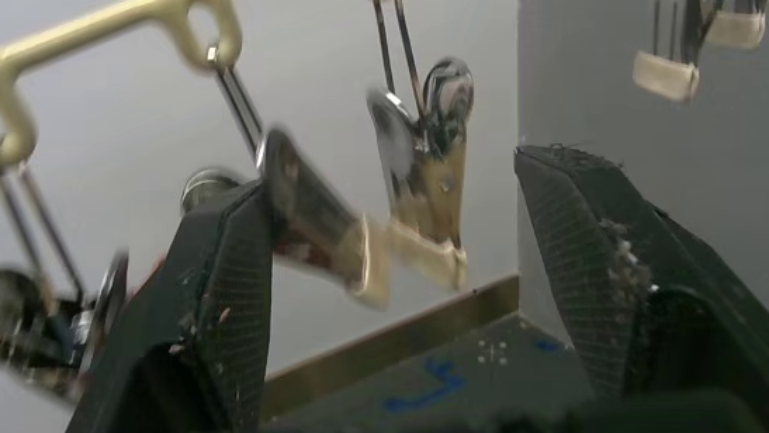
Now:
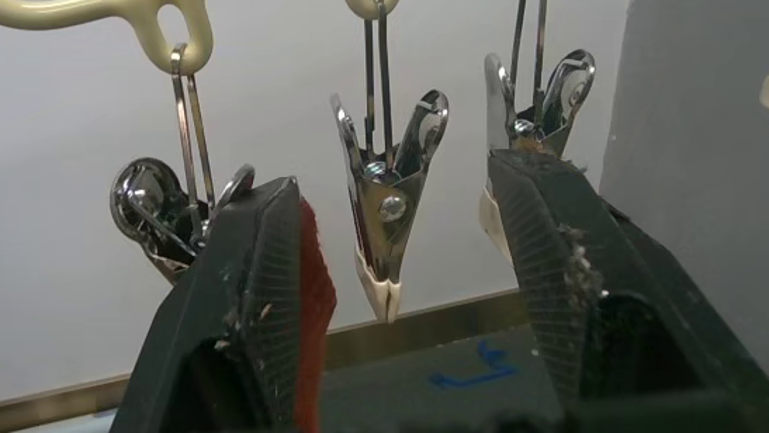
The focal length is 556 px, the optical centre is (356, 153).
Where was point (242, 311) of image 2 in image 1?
on the gripper
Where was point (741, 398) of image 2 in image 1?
on the gripper
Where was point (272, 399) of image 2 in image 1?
on the gripper
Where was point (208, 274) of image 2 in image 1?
on the gripper
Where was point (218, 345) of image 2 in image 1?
on the gripper
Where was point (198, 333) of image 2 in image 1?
on the gripper
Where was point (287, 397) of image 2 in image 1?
on the gripper
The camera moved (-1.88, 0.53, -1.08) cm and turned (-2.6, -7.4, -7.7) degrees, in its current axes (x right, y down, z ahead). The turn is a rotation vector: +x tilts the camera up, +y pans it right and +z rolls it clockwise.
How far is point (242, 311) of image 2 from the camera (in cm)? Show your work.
In image 1: it moves with the camera, so can't triangulate
Depth ≈ 6.7 cm
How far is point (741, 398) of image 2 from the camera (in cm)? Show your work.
In image 1: it moves with the camera, so can't triangulate
Depth ≈ 5.7 cm
